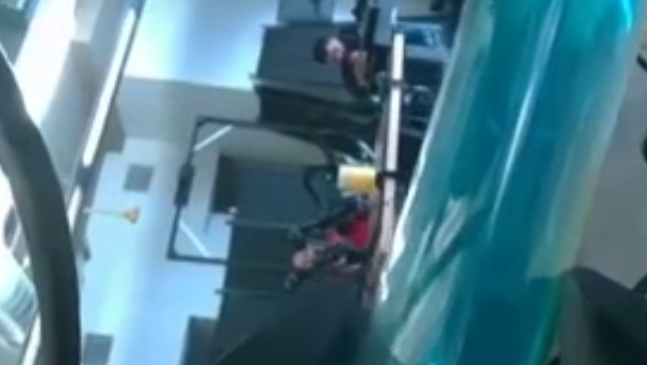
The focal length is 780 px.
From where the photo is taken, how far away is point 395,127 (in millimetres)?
3671

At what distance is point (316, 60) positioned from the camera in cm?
437.0

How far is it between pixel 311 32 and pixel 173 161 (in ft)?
3.567

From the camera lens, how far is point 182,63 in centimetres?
470.4

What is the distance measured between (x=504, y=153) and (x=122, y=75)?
15.751 ft

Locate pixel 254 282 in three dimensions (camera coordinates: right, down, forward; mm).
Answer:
(-365, 540, 4277)

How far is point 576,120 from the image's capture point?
75 millimetres

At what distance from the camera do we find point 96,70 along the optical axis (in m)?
4.588

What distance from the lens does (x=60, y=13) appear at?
4181mm

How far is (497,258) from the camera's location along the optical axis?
7.5 centimetres

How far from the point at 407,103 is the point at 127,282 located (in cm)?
184.6

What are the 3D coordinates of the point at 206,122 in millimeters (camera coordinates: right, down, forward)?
(-671, -352, 4584)

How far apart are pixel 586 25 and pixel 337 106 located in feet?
13.758

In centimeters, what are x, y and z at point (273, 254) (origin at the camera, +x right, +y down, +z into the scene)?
(-26.3, 38.7, 428.1)

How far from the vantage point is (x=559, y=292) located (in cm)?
8.0

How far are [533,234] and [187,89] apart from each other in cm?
467.9

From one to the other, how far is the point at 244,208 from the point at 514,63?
170.98 inches

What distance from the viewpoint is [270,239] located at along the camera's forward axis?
14.123 ft
